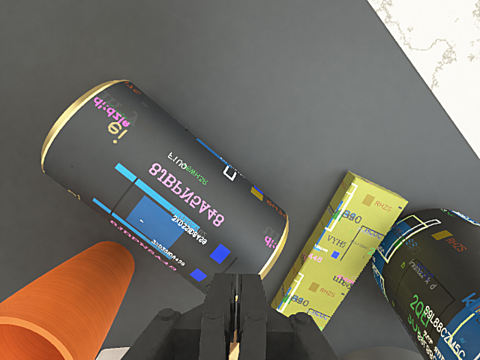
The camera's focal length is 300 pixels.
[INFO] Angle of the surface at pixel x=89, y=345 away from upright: 3 deg
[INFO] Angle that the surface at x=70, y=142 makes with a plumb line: 86 deg
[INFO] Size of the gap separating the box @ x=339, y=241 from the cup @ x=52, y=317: 10.2 centimeters
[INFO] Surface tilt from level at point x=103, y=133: 25 deg
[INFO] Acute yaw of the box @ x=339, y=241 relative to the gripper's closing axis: 66 deg
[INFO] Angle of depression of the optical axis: 74 deg
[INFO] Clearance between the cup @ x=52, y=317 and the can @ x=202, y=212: 3.4 centimeters
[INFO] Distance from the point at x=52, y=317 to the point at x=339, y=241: 16.0 centimeters
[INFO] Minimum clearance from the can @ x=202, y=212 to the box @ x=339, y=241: 2.8 centimeters
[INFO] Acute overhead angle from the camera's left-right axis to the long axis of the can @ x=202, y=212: 40 deg
